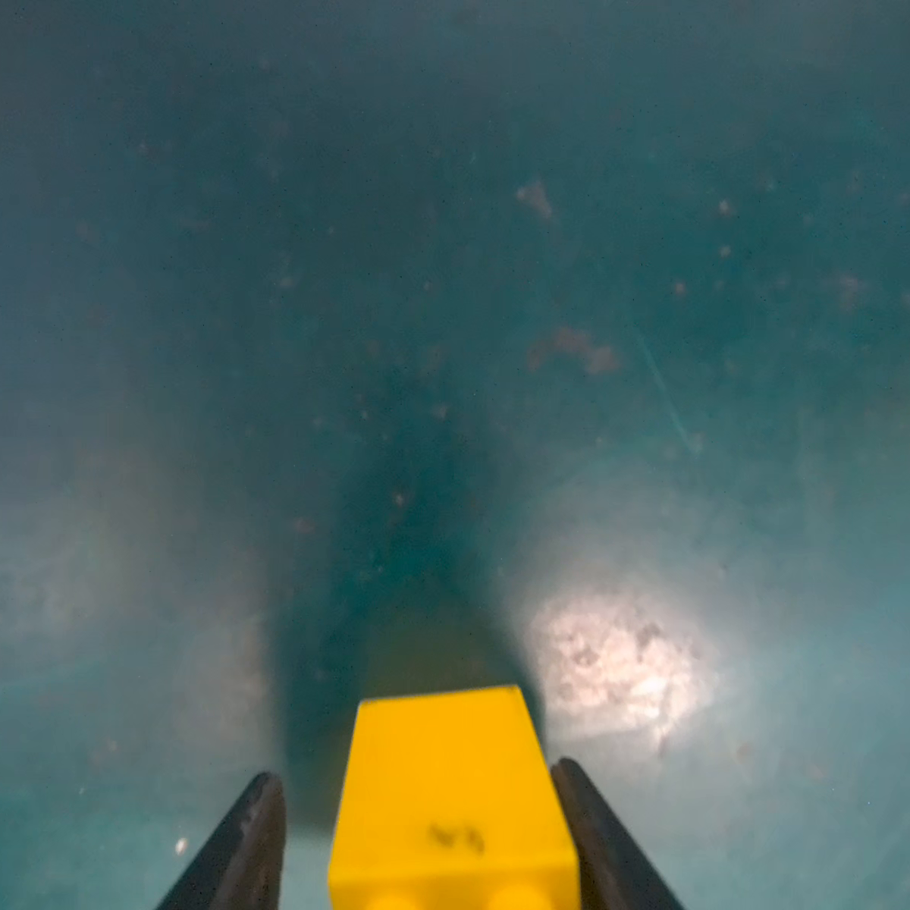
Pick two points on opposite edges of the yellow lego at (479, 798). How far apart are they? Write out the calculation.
True size ≈ 3.1 cm
Edges: (341, 798), (556, 798)
Size in the image = 556 - 341 = 215 px
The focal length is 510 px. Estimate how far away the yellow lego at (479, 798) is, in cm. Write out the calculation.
Distance = focal length · true size / size in the image = 510 · 3.1 / 215 = 7.4 cm
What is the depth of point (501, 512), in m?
0.093
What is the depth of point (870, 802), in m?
0.103
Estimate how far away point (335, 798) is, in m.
0.105
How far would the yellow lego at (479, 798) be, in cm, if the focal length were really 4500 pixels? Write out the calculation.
Distance = focal length · true size / size in the image = 4500 · 3.1 / 215 = 64.9 cm
